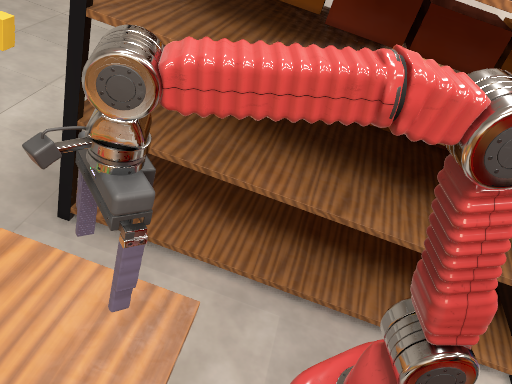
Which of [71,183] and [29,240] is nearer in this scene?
[29,240]

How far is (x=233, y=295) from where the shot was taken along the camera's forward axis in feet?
6.978

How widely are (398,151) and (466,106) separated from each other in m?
2.120

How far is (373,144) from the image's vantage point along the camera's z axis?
2514 mm

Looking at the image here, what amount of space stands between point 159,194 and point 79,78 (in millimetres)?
772

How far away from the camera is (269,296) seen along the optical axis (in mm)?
2183

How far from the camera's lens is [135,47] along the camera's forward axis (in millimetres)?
446

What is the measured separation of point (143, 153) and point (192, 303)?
574 mm

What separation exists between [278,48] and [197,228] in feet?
6.114

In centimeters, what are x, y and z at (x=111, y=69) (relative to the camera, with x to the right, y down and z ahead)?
(-13.2, -11.2, 44.1)

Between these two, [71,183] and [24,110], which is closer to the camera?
[71,183]

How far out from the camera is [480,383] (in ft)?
6.963

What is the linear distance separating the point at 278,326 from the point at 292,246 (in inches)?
17.84

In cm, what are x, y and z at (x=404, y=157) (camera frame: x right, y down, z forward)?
(76.8, -17.8, 249.4)

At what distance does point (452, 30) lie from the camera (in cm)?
229.1

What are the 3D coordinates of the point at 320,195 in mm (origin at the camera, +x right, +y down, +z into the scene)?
(264, 14, 1976)

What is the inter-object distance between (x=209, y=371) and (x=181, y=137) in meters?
0.940

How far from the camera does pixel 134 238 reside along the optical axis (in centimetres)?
52.3

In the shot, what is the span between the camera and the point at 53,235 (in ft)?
6.926

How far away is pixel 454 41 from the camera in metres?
2.314

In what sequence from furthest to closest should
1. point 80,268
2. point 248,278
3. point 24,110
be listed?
point 24,110 > point 248,278 > point 80,268

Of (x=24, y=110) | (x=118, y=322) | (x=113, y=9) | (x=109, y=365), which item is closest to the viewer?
(x=109, y=365)

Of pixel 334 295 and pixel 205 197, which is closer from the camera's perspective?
pixel 334 295
